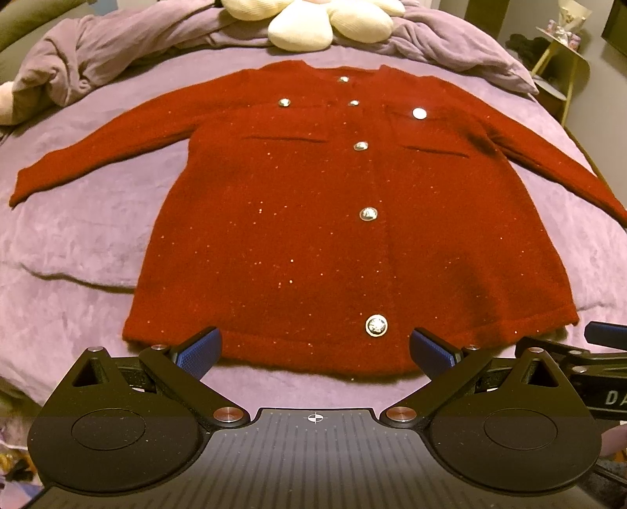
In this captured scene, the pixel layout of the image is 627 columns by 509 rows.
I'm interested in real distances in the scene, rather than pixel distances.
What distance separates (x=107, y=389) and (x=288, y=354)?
189mm

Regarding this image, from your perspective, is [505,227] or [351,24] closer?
[505,227]

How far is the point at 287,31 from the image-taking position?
1.806 ft

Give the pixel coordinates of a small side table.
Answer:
(560, 58)

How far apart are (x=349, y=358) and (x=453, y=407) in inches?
7.28

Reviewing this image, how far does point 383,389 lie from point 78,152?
584mm

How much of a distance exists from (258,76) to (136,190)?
12.37 inches

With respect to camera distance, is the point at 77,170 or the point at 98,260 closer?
the point at 98,260

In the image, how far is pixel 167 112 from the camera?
0.41 meters

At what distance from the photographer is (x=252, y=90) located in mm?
436

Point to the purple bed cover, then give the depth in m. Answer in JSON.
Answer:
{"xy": [78, 235], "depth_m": 0.287}

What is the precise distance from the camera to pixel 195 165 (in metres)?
0.33

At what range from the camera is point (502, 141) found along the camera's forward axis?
1.301ft

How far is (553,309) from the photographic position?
0.816 ft

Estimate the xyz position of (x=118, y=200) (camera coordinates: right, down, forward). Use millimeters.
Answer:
(-258, -81, 319)

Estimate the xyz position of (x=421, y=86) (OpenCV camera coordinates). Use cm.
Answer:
(21.1, -34.4, 47.4)

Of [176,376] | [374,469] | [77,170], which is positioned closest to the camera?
[374,469]

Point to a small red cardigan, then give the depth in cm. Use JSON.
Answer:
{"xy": [306, 219], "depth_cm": 29.2}

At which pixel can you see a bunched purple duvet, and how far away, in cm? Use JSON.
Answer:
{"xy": [117, 58], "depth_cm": 49.3}

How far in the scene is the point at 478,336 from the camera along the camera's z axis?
247mm

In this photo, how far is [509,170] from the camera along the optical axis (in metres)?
0.35
